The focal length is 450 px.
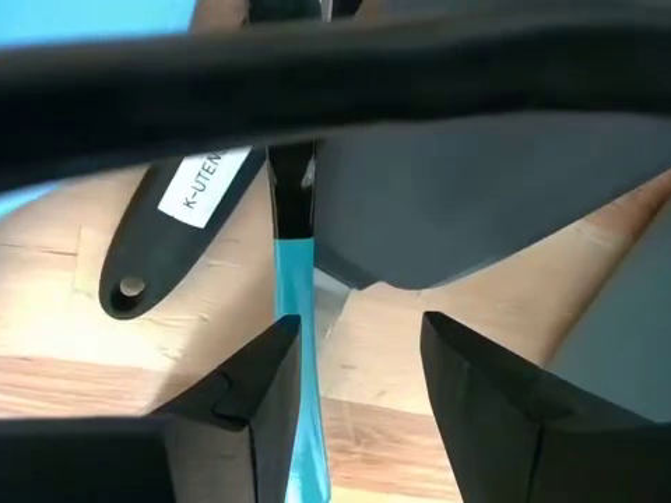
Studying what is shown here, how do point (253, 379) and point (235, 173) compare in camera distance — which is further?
point (235, 173)

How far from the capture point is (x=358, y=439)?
0.585 ft

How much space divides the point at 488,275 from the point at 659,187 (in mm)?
58

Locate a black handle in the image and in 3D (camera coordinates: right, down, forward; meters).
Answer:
(175, 231), at (-0.040, -0.005, 0.111)

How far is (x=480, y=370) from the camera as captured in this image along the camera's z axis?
0.246ft

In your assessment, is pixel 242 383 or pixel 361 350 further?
pixel 361 350

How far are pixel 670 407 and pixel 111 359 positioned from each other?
15.8cm

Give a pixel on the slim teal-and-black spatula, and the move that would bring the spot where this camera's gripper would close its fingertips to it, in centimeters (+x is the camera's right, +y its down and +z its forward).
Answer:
[294,280], offset (-1.8, -1.3, 0.3)

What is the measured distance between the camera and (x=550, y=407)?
63mm

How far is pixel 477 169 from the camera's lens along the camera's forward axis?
0.366 ft

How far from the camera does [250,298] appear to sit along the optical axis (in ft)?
0.453

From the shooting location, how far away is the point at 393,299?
14.8cm

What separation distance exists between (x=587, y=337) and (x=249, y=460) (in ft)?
0.424

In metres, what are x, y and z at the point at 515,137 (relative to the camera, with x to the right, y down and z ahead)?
(0.042, -0.027, 0.106)

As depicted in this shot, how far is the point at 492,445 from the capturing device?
7.2cm

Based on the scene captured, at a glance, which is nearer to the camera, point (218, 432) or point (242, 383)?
point (218, 432)

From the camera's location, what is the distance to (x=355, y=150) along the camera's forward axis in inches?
4.31

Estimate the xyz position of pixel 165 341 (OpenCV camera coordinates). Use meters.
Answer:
(-0.054, 0.029, 0.143)

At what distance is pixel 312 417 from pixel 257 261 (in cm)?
4.8
